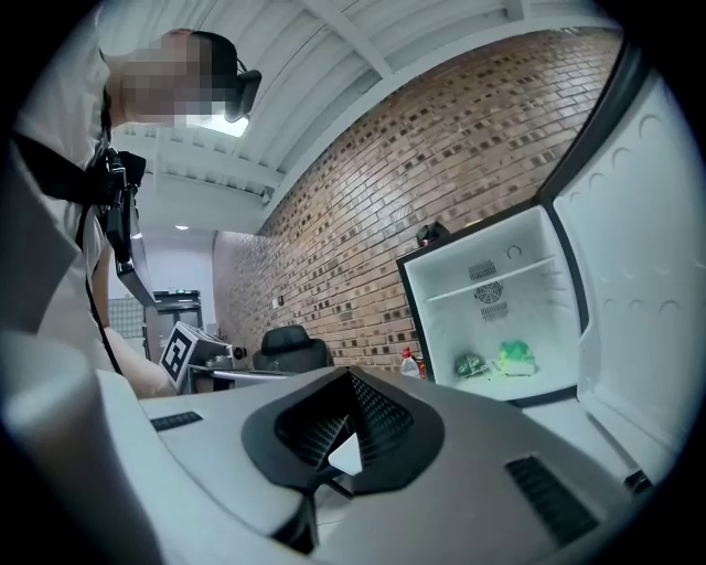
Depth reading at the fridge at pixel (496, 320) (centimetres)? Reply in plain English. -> About 42.4 cm from the camera.
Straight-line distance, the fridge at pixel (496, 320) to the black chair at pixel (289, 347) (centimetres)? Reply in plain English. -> Close to 112.3 cm.
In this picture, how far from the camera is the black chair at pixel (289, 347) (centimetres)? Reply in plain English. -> Somewhere near 105.1 cm.
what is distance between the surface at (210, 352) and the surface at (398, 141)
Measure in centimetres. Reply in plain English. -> That's roughly 117.0 cm.
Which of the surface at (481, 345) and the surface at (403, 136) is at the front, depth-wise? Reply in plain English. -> The surface at (481, 345) is nearer.
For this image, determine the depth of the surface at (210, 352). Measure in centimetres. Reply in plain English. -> It's 14.4 cm away.
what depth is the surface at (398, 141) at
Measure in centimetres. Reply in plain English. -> That's 76.7 cm.
